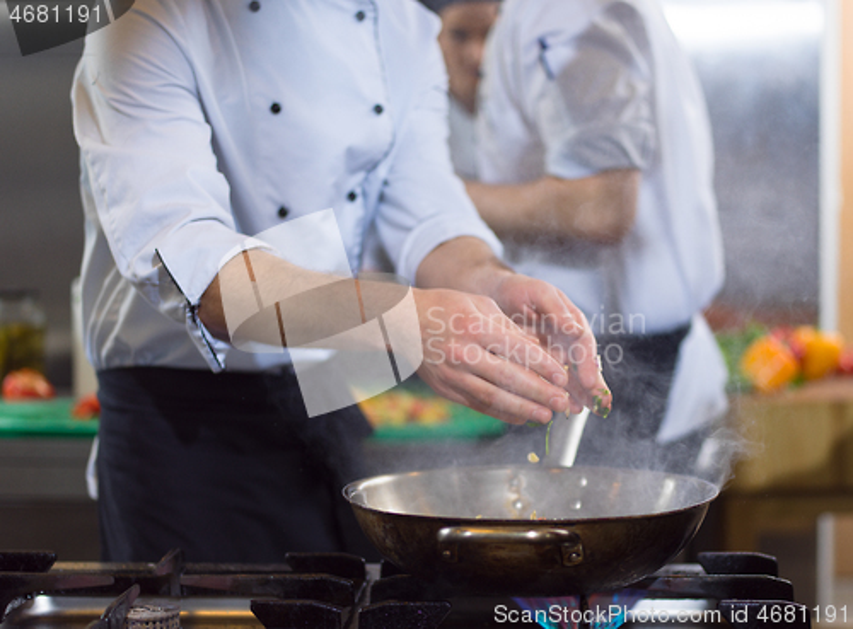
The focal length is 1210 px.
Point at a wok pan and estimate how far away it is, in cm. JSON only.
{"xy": [524, 548], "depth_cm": 113.2}
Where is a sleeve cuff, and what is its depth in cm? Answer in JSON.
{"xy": [198, 278], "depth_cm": 132.0}
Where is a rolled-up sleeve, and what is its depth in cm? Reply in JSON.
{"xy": [425, 183], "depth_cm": 163.4}
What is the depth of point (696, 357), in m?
2.11
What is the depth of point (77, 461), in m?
2.00
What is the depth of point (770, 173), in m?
2.42
